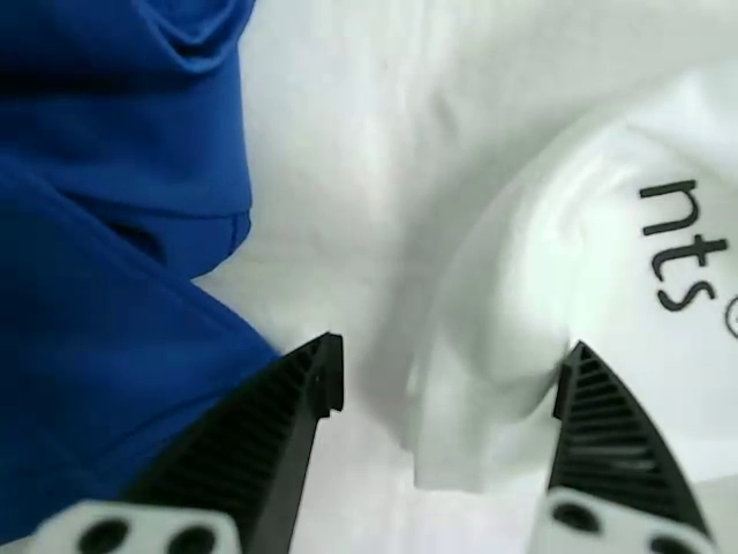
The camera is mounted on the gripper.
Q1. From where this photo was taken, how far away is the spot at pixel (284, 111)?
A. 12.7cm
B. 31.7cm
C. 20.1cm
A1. A.

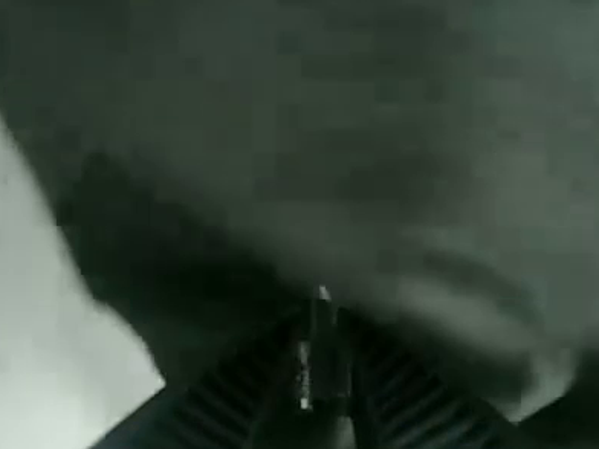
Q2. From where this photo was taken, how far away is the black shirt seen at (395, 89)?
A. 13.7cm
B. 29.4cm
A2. A.

